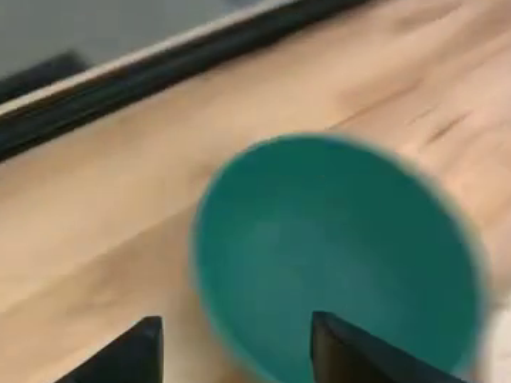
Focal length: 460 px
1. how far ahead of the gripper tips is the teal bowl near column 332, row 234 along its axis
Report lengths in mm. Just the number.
175
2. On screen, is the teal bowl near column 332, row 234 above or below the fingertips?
above
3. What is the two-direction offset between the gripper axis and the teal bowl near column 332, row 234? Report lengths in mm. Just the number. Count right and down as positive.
76, 30
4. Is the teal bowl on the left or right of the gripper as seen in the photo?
right
